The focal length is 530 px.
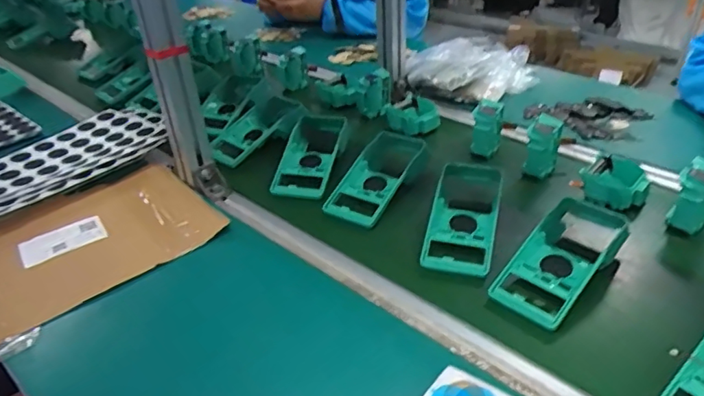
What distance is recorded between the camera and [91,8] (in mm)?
1785

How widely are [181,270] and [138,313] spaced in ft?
0.24

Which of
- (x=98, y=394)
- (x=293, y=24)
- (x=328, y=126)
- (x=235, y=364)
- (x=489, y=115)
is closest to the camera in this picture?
(x=98, y=394)

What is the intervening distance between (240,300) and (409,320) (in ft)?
0.89

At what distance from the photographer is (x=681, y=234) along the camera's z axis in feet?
2.19

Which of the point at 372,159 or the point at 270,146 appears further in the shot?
the point at 270,146

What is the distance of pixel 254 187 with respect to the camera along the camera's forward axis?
0.84m

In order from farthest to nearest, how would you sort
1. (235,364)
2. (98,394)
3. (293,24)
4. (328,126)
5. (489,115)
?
(293,24), (328,126), (489,115), (235,364), (98,394)

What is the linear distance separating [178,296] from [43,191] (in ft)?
0.85

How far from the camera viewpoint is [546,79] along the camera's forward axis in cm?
112.7

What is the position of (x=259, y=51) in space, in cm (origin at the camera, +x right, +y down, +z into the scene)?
(-22.2, -35.1, 127.1)

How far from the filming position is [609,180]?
2.341 ft

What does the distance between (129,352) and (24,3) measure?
1983mm

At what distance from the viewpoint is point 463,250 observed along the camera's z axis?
0.64m

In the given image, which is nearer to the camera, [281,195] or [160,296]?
[160,296]

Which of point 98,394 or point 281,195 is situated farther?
point 281,195

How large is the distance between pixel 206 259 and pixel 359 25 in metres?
1.02

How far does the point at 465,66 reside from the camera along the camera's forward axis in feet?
3.34

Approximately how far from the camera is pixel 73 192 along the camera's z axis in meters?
0.80

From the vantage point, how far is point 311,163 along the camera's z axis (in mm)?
827

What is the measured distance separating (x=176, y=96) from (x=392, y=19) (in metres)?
0.46

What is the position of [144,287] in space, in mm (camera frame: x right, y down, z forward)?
(-256, 111, 659)

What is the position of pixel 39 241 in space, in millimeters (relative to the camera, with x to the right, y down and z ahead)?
(-415, 58, 710)
